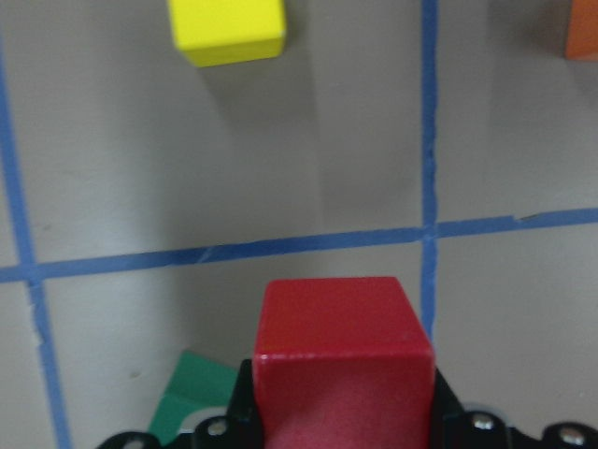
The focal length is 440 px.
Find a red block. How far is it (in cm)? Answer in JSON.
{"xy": [343, 357], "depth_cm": 12.0}
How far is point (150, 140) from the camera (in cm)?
25.7
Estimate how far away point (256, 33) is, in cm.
20.5
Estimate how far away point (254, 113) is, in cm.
25.7
